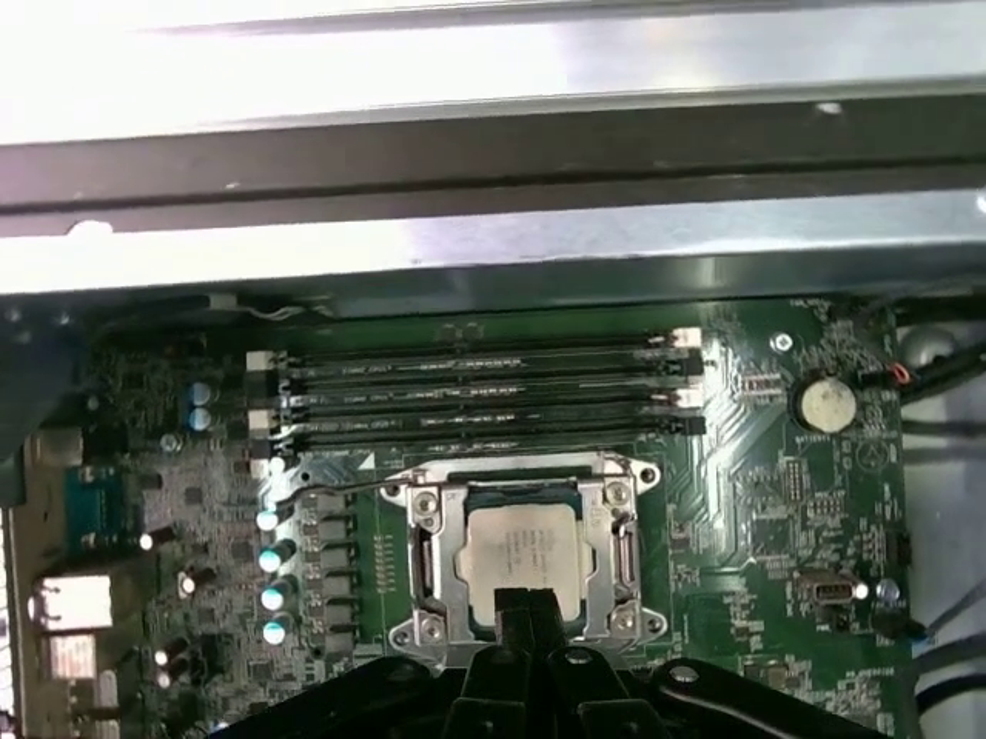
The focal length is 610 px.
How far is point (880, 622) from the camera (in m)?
0.225
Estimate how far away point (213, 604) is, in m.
0.227
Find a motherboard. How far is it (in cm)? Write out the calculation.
Pixel: (302, 501)
Edge pixels: (65, 520), (903, 517)
Apparent size = √((903 − 65)² + (520 − 517)²) = 838 px
Real size ≈ 30.5 cm
Distance = focal length × real size / apparent size = 610 × 30.5 / 838 = 22.2 cm
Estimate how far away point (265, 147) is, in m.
0.075
